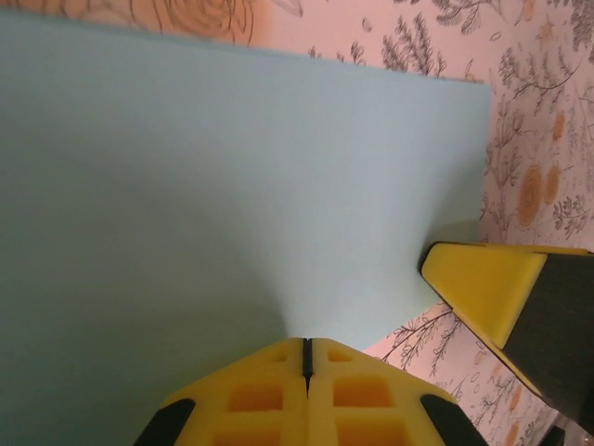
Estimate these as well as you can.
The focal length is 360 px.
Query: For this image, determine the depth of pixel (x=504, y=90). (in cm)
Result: 17.3 centimetres
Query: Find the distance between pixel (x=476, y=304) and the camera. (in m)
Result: 0.127 metres
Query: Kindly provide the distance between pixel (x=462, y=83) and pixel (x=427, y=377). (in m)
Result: 0.133 metres
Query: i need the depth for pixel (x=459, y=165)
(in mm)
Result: 157 millimetres
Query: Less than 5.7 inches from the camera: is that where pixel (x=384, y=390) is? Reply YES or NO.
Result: YES
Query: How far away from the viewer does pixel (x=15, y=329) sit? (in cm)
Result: 6.3 centimetres
